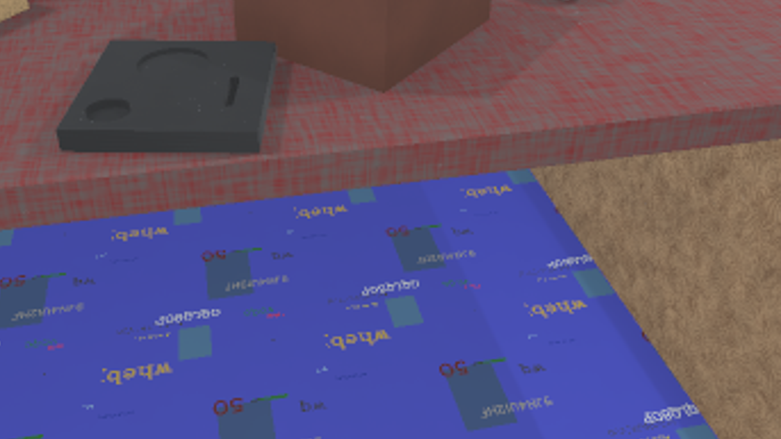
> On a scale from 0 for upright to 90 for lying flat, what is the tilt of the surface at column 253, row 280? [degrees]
90°.
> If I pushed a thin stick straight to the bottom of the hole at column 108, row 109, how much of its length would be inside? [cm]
0.6 centimetres.
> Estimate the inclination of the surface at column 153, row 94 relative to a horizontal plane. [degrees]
0°.
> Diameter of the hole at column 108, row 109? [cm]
2.6 centimetres.
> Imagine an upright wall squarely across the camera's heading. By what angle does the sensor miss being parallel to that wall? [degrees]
38°.
